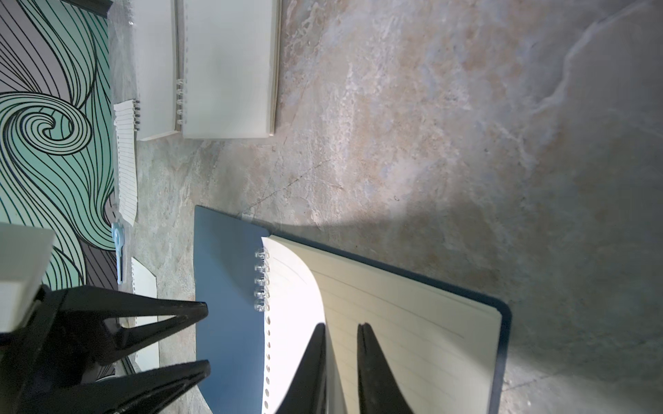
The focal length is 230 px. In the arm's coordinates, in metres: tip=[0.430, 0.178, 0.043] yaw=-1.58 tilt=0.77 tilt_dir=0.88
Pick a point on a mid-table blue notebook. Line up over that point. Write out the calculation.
Mid-table blue notebook: pixel (275, 285)
Where the gripper would land: (378, 306)
Error right in the picture ≈ -0.087 m
Error up in the picture ≈ -0.009 m (as if seen from straight overhead; perspective puts the point's pixel above the landing spot)
Picture right, in the arm's axes = (cos(yaw), sin(yaw)) = (cos(-1.58), sin(-1.58)) = (-0.009, -1.000)
Picture up, in the arm's axes = (-sin(yaw), cos(yaw)) = (1.000, -0.009)
Move = error right * picture right + error up * picture up = -0.087 * (-0.009, -1.000) + (-0.009) * (1.000, -0.009) = (-0.008, 0.087) m
New position = tip + move = (0.430, 0.178) + (-0.008, 0.087) = (0.422, 0.265) m
Distance to move = sqrt((-0.008)^2 + 0.087^2) = 0.087 m
Already lined up (within 0.02 m)? 0.087 >= 0.02, so no
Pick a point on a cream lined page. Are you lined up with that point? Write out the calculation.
Cream lined page: pixel (436, 329)
Where the gripper would land: (378, 306)
Error right in the picture ≈ 0.029 m
Error up in the picture ≈ -0.003 m
Picture right, in the arm's axes = (cos(yaw), sin(yaw)) = (cos(-1.58), sin(-1.58)) = (-0.009, -1.000)
Picture up, in the arm's axes = (-sin(yaw), cos(yaw)) = (1.000, -0.009)
Move = error right * picture right + error up * picture up = 0.029 * (-0.009, -1.000) + (-0.003) * (1.000, -0.009) = (-0.003, -0.029) m
New position = tip + move = (0.430, 0.178) + (-0.003, -0.029) = (0.427, 0.149) m
Distance to move = sqrt((-0.003)^2 + (-0.029)^2) = 0.029 m
Lined up (within 0.02 m)? 0.029 >= 0.02, so no
